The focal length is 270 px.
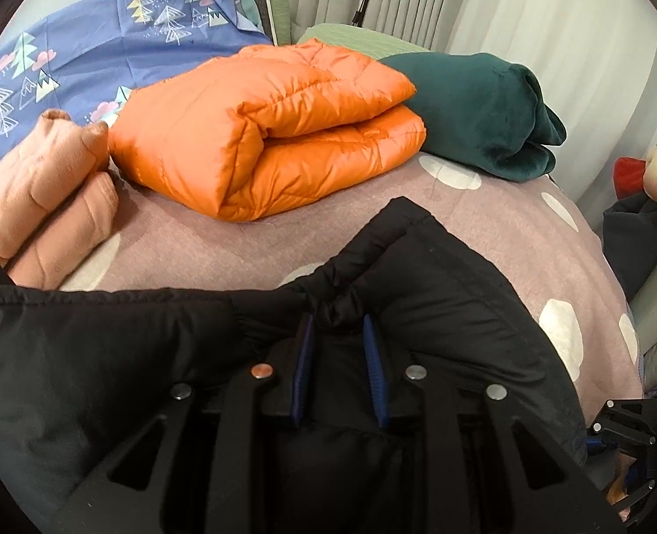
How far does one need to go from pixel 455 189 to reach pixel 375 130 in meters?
0.10

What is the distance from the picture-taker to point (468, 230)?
0.20 meters

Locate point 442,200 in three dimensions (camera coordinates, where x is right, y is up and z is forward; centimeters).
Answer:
(10.3, 5.9, 22.3)

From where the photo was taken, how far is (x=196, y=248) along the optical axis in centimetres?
15.3

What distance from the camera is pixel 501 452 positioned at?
0.04m

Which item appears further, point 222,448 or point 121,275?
point 121,275

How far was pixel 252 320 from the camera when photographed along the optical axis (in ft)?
0.37

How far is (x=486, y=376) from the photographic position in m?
0.09

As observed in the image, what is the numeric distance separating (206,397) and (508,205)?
306 millimetres

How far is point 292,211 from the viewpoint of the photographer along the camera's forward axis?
18.0 cm

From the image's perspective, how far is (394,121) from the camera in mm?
207

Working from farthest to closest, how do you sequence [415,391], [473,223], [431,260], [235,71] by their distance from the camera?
[473,223] > [235,71] > [431,260] > [415,391]

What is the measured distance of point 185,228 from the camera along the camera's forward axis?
0.527 feet

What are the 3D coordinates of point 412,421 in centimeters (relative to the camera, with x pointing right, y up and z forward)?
(2.2, -4.2, 6.2)

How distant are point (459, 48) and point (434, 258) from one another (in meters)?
0.99

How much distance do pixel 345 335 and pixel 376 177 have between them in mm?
149

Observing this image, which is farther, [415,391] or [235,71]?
[235,71]

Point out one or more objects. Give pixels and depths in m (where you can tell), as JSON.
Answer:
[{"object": "blue tree-print duvet", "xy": [88, 51]}, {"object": "black padded jacket", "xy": [446, 309]}, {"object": "orange puffer jacket", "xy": [271, 130], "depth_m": 0.140}, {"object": "peach padded garment", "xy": [44, 187]}, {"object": "dark green fleece", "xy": [481, 108], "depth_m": 0.205}, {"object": "pink bed sheet", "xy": [490, 222], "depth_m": 0.218}]
